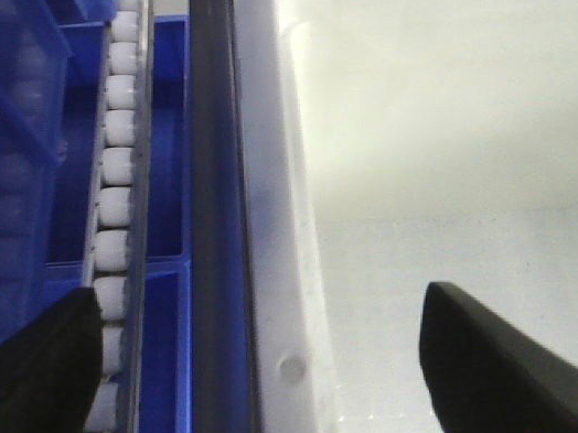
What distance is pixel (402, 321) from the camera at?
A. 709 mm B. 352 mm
B
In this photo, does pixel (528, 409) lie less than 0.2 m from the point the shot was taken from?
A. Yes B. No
A
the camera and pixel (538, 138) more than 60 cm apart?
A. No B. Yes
A
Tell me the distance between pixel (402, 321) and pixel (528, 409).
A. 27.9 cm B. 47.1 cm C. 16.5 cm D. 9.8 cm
A
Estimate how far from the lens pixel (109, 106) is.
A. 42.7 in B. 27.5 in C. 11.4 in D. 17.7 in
D
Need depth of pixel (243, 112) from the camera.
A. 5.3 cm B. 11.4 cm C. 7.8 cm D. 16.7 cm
D
